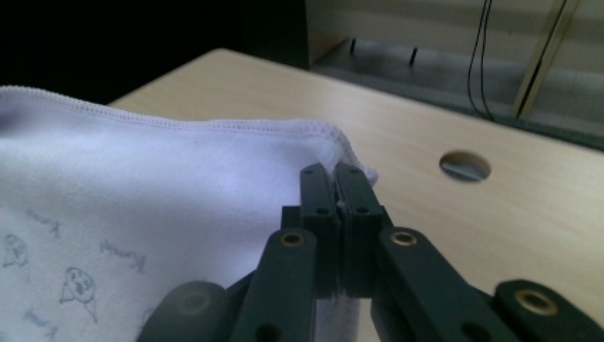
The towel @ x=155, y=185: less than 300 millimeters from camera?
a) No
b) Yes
b)
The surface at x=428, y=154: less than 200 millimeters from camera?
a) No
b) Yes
a)
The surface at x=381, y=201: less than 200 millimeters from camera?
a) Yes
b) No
b)
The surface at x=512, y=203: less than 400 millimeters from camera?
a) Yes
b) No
a)
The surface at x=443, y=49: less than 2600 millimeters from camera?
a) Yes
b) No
a)
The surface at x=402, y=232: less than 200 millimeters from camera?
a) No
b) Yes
b)
